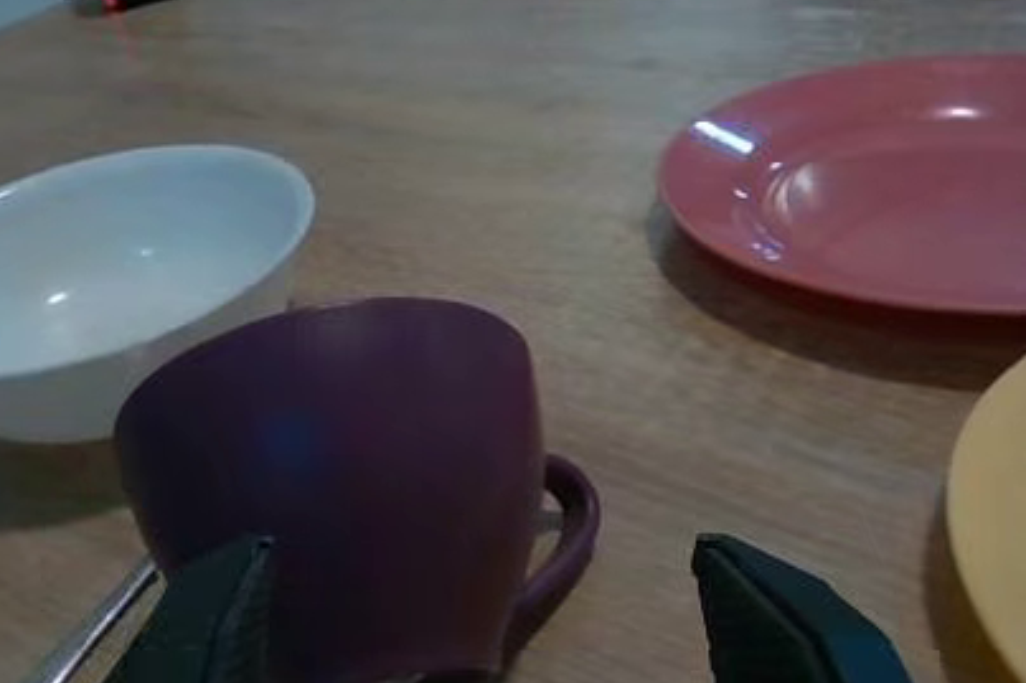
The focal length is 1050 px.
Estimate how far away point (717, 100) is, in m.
0.466
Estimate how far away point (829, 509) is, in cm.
24.8
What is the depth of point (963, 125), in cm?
39.5
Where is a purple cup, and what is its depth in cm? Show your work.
Position in the image: (430, 534)
Endpoints: (276, 316), (444, 677)
Span in pixels = sqrt((444 - 276)^2 + (677 - 316)^2) = 398 px
True span: about 7.2 cm
Depth = focal length * true span / span in pixels = 1050 * 7.2 / 398 = 19.0 cm
